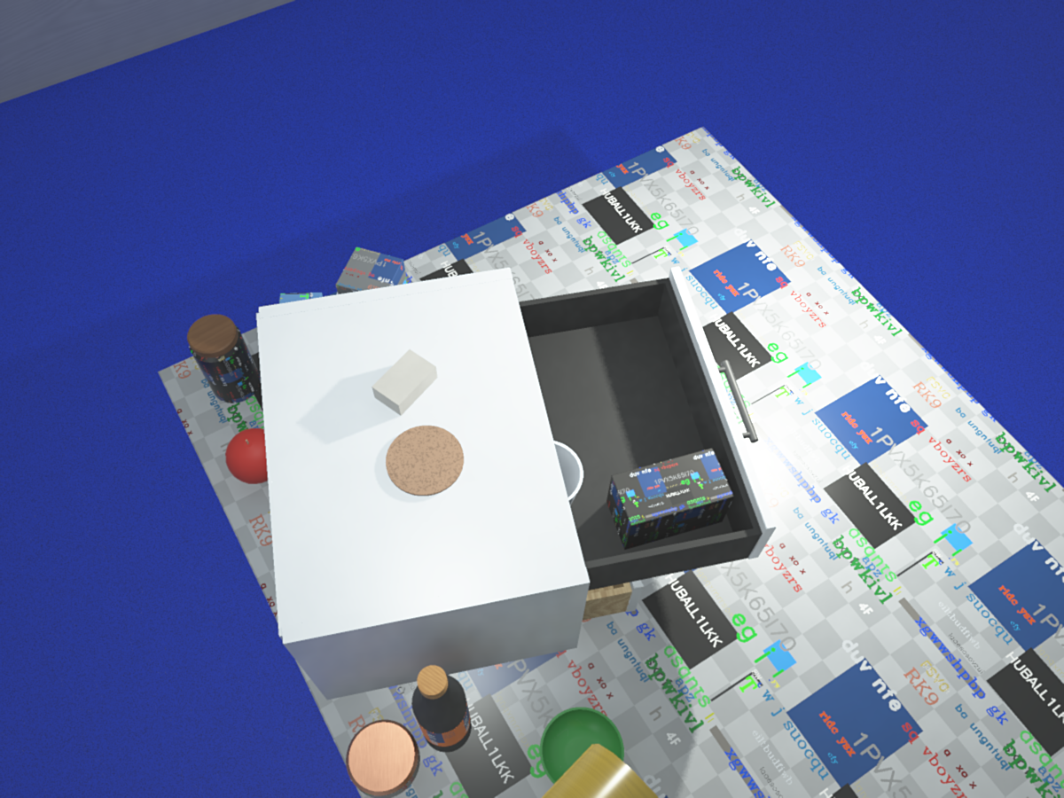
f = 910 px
What's the camera depth reading for the block at pixel <404, 382> (inches)?
Answer:
~41.8 inches.
What is the distance between the camera and the bottle at pixel <442, 709> (inches)?
Answer:
~38.2 inches.
How far does the camera sit from the jar at pixel <223, 358> (inches)?
Answer:
~49.6 inches.
Give me the depth of the can at pixel <383, 759>. (Unit: inches)
Answer:
~42.2 inches.
Now determine: the point at <254, 400> or the point at <699, 403>, which is farther from the camera?
Answer:
The point at <254, 400>.
